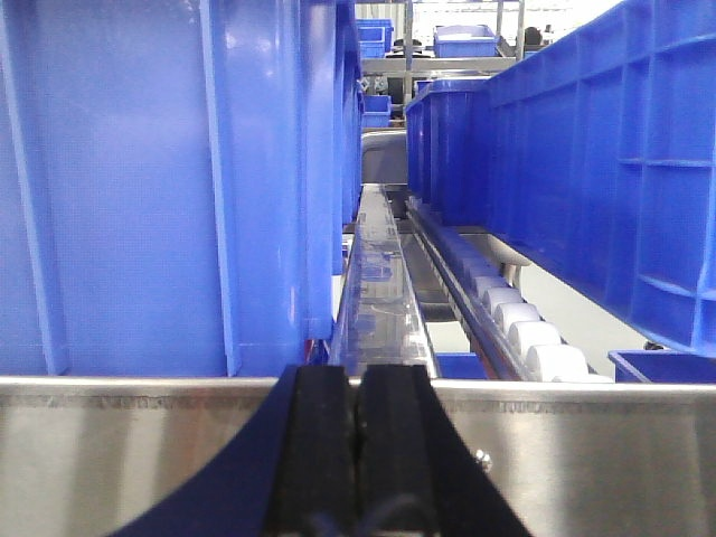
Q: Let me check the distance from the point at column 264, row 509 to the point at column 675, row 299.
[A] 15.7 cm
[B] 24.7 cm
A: B
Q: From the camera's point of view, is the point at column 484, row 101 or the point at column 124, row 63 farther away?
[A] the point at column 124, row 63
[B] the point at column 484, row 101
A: B
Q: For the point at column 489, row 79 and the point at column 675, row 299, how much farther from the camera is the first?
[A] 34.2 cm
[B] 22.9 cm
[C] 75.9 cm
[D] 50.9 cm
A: A
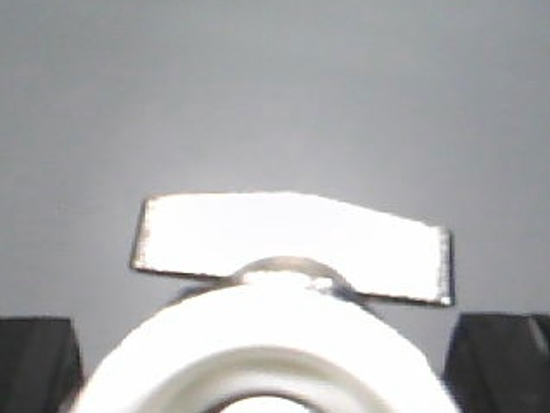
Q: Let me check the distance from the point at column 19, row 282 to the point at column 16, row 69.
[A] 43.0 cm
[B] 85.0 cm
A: A
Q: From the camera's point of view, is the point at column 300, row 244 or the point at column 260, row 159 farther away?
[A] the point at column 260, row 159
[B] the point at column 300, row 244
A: A
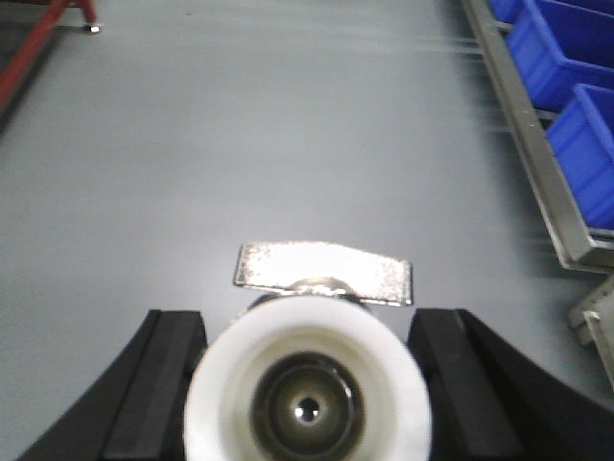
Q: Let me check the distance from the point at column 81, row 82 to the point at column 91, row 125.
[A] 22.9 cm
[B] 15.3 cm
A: A
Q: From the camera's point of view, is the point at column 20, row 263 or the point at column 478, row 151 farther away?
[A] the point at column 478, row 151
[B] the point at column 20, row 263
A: A
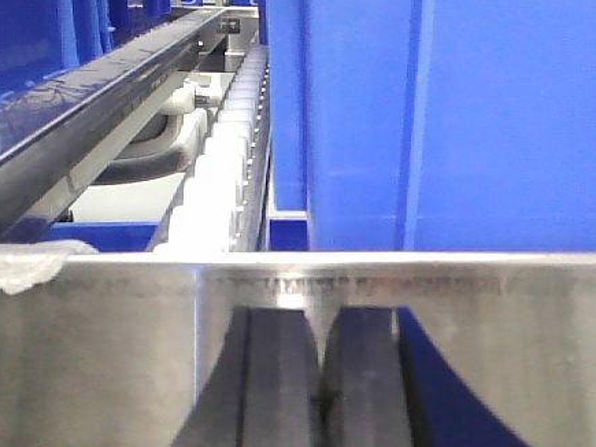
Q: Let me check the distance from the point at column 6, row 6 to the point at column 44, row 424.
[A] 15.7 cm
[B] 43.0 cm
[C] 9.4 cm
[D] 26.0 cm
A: D
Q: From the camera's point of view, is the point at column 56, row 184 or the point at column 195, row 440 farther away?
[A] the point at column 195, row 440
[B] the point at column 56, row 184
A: B
